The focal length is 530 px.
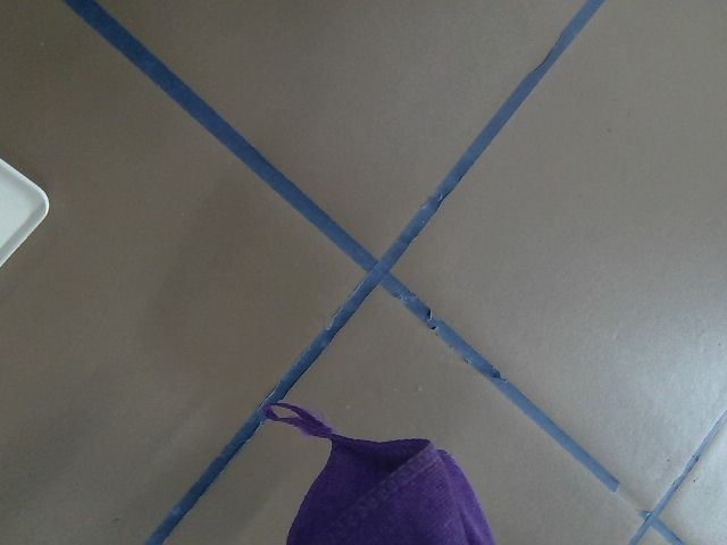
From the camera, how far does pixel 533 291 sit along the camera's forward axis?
38.1 centimetres

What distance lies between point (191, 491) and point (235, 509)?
0.032 metres

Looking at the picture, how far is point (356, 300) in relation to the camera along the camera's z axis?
1.070 ft

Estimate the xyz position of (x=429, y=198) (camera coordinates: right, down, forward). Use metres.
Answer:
(0.041, -0.049, 0.331)

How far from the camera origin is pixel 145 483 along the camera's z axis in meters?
0.300

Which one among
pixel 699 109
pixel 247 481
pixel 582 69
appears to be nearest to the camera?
pixel 247 481

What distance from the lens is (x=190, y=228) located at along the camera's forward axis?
27.8 centimetres

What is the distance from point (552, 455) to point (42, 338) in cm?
37.2

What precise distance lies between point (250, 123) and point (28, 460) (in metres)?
0.210

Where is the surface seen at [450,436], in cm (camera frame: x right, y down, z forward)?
(6.2, 11.6, 38.1)

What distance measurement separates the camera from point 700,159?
418mm

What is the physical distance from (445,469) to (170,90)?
0.712 feet

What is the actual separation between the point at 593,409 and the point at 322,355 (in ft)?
0.818

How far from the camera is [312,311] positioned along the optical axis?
31.6 centimetres

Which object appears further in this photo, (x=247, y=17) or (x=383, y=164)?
(x=383, y=164)

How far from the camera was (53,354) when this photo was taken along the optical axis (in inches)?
10.49

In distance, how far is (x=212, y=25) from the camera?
26.1cm

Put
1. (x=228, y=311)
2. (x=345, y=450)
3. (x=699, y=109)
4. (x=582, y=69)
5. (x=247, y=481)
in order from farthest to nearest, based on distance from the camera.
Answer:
1. (x=699, y=109)
2. (x=582, y=69)
3. (x=247, y=481)
4. (x=228, y=311)
5. (x=345, y=450)

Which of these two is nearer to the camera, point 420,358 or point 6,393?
point 6,393

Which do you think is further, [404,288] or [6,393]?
[404,288]

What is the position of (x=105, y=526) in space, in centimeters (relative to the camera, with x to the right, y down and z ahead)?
(-14.6, 14.1, 29.7)

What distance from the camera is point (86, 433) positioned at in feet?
0.923

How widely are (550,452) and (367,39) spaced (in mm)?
339
